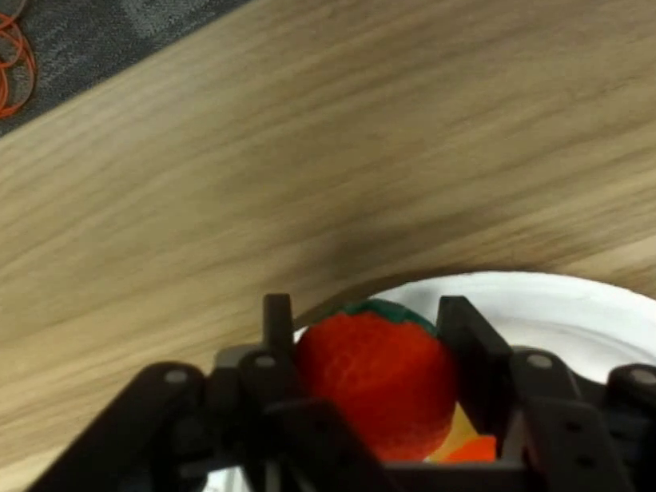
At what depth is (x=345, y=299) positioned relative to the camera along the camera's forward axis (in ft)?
0.69

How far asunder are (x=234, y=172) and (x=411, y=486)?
12.0cm

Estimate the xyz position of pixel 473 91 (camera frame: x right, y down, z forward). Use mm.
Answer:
(42, -46, 180)

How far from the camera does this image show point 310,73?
0.17 metres

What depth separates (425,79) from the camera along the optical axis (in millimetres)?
177

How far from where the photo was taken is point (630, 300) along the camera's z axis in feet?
0.64

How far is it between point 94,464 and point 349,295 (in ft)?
0.43

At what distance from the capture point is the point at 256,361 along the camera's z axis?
124mm

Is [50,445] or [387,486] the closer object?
[387,486]

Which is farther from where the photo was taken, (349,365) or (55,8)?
(55,8)

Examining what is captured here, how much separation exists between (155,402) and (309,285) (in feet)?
0.35

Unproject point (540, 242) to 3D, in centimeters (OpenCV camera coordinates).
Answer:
(7.0, -0.1, 20.5)

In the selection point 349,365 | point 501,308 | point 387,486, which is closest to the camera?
point 387,486

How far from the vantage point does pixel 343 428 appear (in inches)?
3.80

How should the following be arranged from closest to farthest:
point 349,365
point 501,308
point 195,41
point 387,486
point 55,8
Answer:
point 387,486 → point 349,365 → point 195,41 → point 501,308 → point 55,8

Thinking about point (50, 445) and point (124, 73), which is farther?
point (50, 445)

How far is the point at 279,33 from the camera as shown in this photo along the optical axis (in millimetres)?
169

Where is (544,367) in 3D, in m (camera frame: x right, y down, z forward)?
(0.045, 0.026, 0.129)

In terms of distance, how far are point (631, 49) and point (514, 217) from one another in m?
0.06

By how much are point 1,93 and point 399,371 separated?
1.33 metres

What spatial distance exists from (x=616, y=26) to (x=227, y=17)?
109mm

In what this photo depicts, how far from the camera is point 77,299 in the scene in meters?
0.20

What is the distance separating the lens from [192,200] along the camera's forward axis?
190 mm
